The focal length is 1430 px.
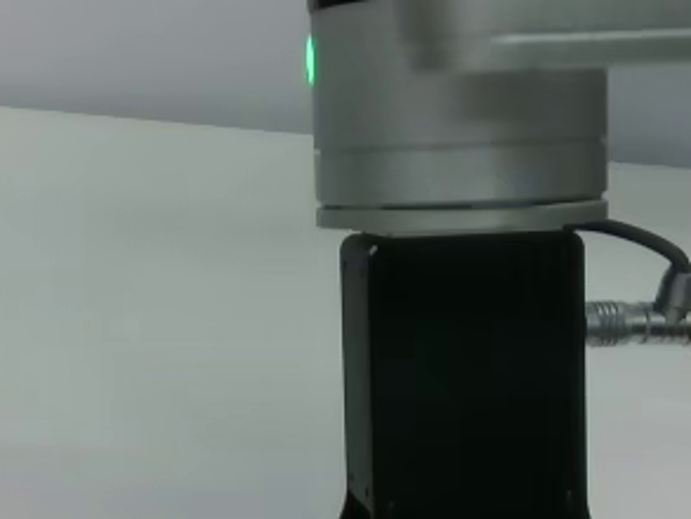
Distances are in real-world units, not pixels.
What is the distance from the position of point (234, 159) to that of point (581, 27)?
0.572 metres

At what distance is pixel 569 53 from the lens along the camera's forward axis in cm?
20.9

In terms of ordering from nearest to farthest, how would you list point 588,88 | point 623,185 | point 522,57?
point 522,57, point 588,88, point 623,185

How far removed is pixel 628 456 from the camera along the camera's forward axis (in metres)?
0.509

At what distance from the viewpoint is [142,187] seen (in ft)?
2.374

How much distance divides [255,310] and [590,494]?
0.170m

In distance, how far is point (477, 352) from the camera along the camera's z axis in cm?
24.3

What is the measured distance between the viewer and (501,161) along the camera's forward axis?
0.779 ft

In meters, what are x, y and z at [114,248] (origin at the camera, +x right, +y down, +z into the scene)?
(-0.104, -0.005, 0.645)

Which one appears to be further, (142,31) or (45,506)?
(142,31)

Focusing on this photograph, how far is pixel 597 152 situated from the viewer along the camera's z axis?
0.244 meters

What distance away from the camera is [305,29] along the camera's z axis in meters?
0.819

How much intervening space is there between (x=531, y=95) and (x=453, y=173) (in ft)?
0.057

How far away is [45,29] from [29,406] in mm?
380

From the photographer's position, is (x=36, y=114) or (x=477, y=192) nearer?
(x=477, y=192)

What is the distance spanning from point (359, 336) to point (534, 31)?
62 mm

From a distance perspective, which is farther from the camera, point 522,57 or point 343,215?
point 343,215

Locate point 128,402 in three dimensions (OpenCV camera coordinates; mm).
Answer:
(-78, 52, 512)

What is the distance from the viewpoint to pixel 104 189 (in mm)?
716

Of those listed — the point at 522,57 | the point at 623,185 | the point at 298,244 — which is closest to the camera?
the point at 522,57

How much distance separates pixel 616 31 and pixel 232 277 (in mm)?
424

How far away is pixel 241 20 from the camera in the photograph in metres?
0.820

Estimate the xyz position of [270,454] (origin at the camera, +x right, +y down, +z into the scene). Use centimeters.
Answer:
(-2.5, 6.6, 48.7)
